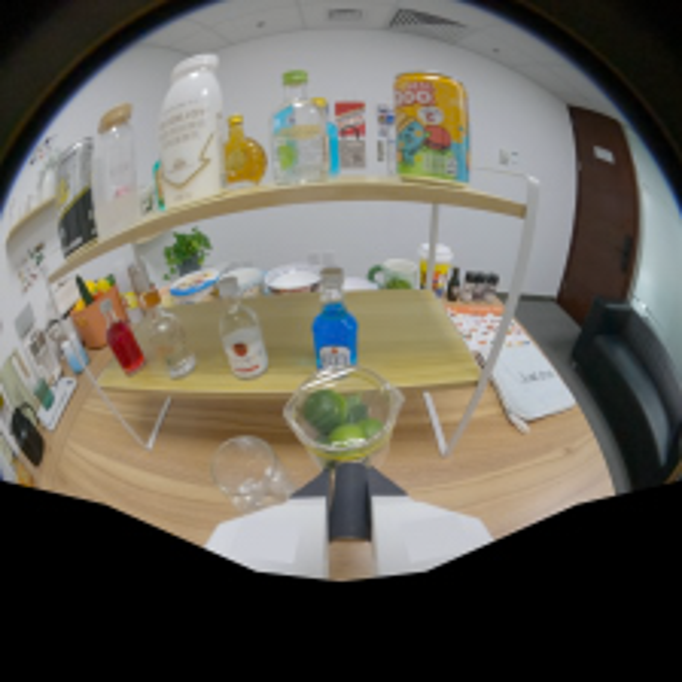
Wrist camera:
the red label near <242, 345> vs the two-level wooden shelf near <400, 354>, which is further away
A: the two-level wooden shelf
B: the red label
A
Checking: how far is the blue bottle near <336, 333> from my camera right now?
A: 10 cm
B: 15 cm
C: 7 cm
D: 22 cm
D
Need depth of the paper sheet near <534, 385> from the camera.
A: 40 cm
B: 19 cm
A
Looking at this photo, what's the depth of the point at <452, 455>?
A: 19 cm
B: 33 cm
B
